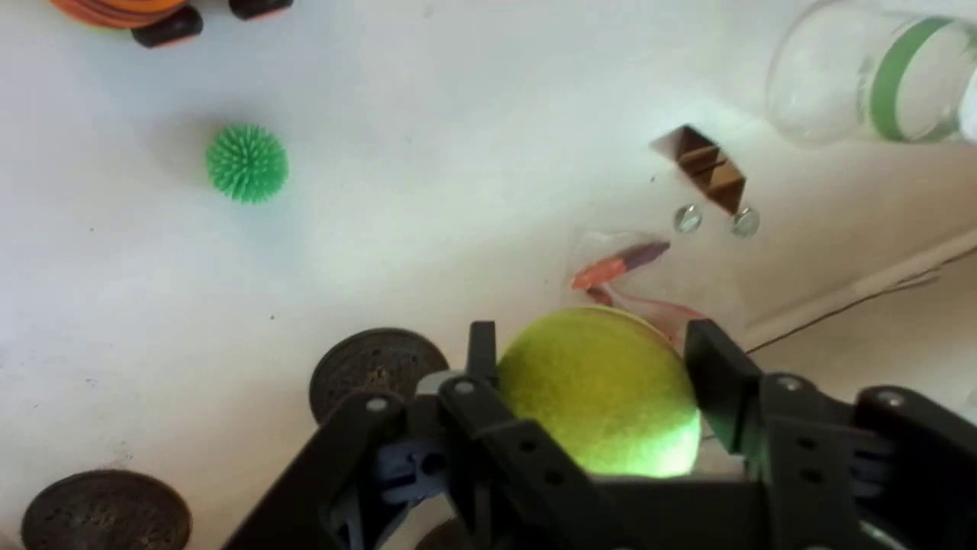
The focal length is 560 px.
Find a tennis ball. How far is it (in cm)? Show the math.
Position in the image: (591, 369)
Edges: (528, 327), (695, 459)
Apparent size = sqrt((695 - 528)**2 + (459 - 327)**2) = 213 px
Actual size ~ 5.5 cm
Depth = focal length * actual size / apparent size = 560 * 5.5 / 213 = 14.5 cm
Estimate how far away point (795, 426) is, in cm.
10.0
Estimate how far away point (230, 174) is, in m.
0.271
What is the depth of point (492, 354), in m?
0.140
